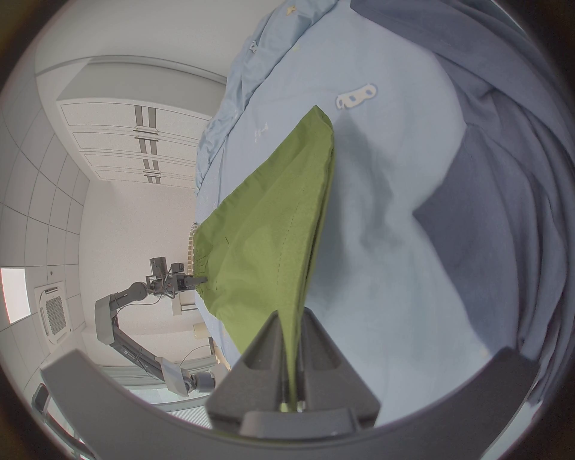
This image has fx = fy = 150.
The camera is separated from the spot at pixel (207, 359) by 2801 mm.
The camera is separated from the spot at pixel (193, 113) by 915 mm.
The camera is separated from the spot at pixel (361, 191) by 134 mm.
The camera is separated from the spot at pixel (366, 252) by 128 mm.
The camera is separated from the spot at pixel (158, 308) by 2432 mm.
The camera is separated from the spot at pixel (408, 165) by 100 mm.
